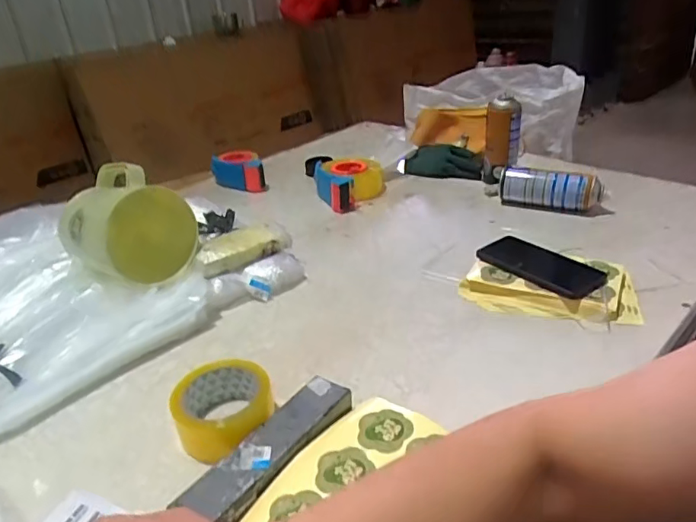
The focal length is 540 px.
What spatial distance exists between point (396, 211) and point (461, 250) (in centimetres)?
18.5

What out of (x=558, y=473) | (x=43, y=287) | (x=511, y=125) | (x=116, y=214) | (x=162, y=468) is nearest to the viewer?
(x=558, y=473)

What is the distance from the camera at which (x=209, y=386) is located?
0.601 metres

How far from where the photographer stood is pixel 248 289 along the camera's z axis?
31.56 inches

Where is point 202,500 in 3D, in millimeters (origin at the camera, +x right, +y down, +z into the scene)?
(-124, 205, 461)

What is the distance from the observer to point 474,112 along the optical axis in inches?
46.93

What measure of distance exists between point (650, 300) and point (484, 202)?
398 mm

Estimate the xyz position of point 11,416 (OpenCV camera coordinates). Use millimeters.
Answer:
(-380, 176, 607)

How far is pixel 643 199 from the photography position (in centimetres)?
92.5

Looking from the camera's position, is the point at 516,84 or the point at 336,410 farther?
the point at 516,84

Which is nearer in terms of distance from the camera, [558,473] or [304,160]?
[558,473]

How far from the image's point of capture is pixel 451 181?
114.8cm

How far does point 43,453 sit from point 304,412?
0.283m

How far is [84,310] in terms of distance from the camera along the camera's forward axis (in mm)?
678

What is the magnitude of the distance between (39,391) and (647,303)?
2.490ft

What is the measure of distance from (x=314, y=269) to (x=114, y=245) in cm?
34.2

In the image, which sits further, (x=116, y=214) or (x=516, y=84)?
(x=516, y=84)

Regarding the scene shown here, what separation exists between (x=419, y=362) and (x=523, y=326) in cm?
15.7

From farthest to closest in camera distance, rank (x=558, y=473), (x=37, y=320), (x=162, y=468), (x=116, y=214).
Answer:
(x=116, y=214)
(x=37, y=320)
(x=162, y=468)
(x=558, y=473)

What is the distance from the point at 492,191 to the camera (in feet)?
3.442

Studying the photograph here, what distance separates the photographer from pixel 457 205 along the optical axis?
3.418ft

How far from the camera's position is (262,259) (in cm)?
84.0

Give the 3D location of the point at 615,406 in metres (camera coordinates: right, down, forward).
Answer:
(0.155, 0.085, 0.312)
